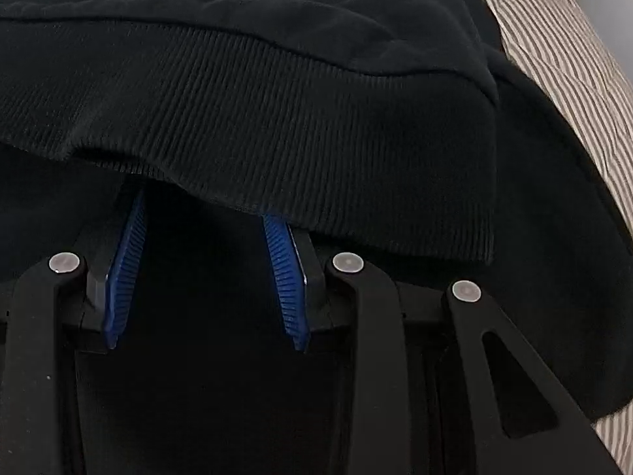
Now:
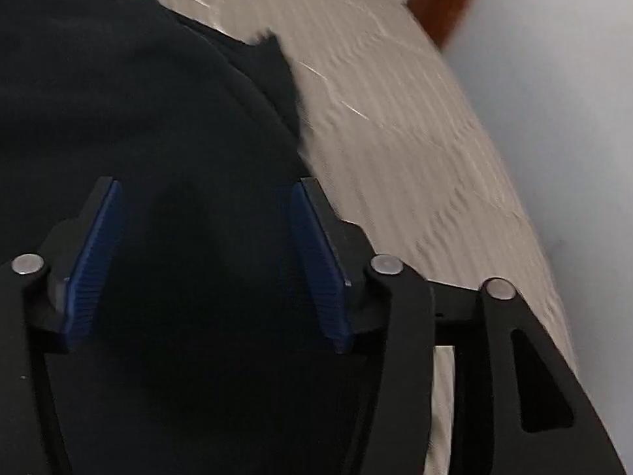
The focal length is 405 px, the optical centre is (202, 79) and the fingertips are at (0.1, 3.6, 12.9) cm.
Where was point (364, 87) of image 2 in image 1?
[529, 31]
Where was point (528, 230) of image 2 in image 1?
out of view
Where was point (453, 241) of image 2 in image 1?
[618, 186]
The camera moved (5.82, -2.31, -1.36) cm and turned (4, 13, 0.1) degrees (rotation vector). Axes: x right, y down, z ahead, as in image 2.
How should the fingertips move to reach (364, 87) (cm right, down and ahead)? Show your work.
Match in image 1: (529, 31)
Lens distortion: too large to triangulate
Depth by eye ≈ 27.1 cm
Right of the camera ≈ 11.5 cm
Down from the camera ≈ 0.6 cm
From the fingertips = (right, down, depth) - fingertips = (11.5, 0.6, 27.1) - (0.1, 3.6, 12.9) = (11.4, -3.0, 14.2) cm
Would closing now pinch that exact spot? no
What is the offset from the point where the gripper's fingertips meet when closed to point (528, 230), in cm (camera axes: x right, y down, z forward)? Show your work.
Match in image 1: out of view, so can't triangulate
Depth by eye ≈ 19.1 cm
Right of the camera ≈ 22.1 cm
Down from the camera ≈ 10.2 cm
From the fingertips = (right, down, depth) - fingertips = (22.1, 10.2, 19.1) - (0.1, 3.6, 12.9) = (22.0, 6.6, 6.2) cm
Would closing now pinch that exact spot? no
